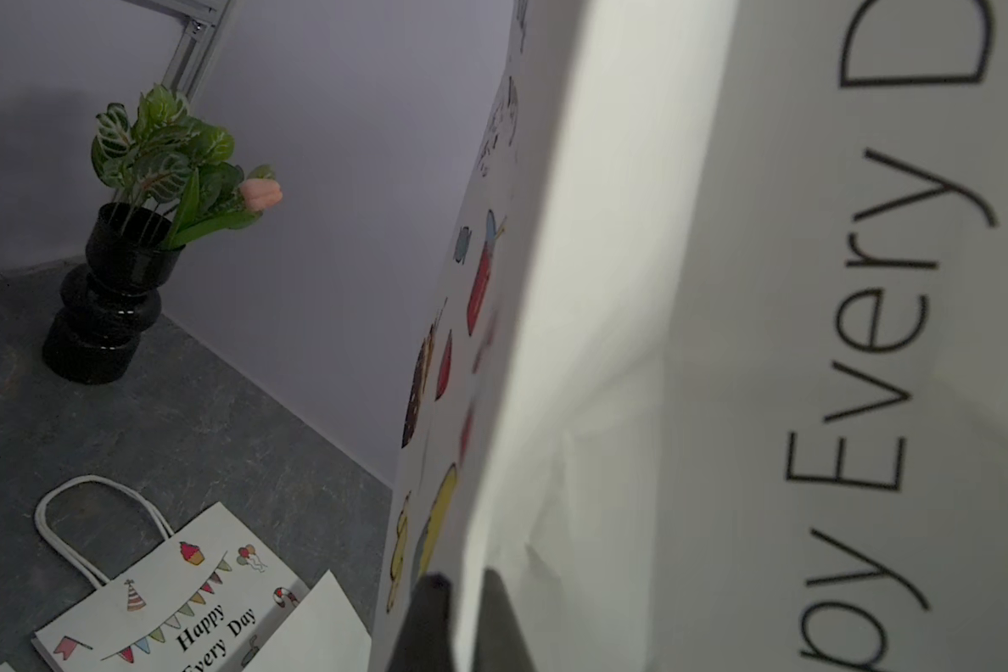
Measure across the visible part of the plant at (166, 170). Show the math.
Physical size ≈ 14.1 cm
Edge pixels: (114, 196), (233, 138)
Size in the image = √((233 − 114)² + (196 − 138)²) = 132 px
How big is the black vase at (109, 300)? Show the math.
Physical size ≈ 19.7 cm
Edge pixels: (82, 383), (141, 208)
Size in the image = √((141 − 82)² + (383 − 208)²) = 185 px
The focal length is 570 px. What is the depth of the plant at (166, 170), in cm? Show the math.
Depth = focal length × physical size ÷ size in the image = 570 × 14.1 ÷ 132 = 60.9 cm
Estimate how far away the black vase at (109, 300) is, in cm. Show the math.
Depth = focal length × physical size ÷ size in the image = 570 × 19.7 ÷ 185 = 60.7 cm
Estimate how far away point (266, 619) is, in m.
0.542
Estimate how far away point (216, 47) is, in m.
0.803
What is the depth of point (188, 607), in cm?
51.3
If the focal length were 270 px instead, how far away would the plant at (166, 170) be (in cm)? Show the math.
Depth = focal length × physical size ÷ size in the image = 270 × 14.1 ÷ 132 = 28.8 cm
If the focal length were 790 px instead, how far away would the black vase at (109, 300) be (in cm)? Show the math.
Depth = focal length × physical size ÷ size in the image = 790 × 19.7 ÷ 185 = 84.1 cm
